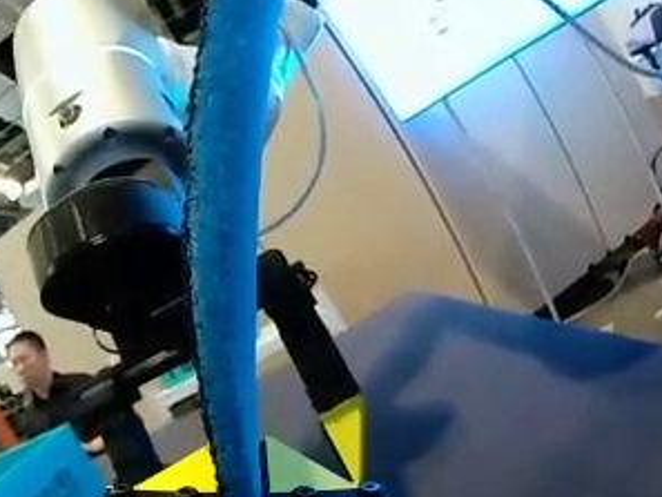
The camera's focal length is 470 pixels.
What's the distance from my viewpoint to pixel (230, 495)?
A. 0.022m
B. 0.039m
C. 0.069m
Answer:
C
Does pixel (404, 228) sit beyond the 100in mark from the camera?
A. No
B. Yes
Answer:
A
